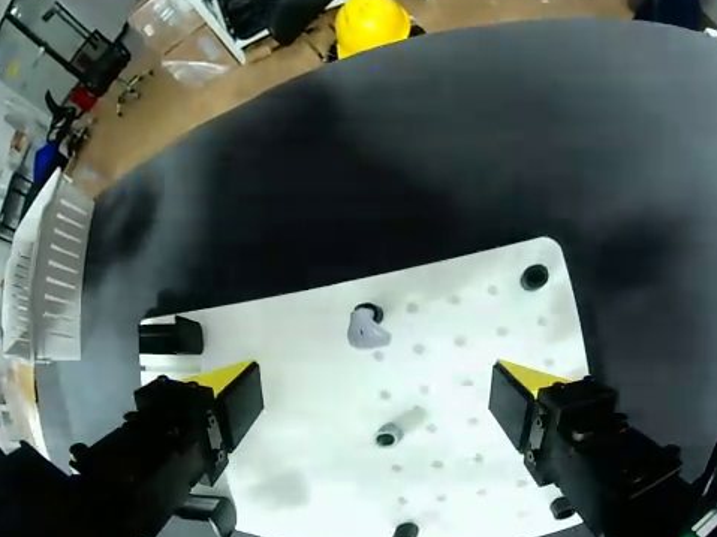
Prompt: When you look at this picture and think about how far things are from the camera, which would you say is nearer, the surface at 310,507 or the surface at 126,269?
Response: surface at 310,507

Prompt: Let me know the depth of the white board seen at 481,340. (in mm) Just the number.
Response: 138

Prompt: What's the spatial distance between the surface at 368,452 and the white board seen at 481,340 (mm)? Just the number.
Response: 80

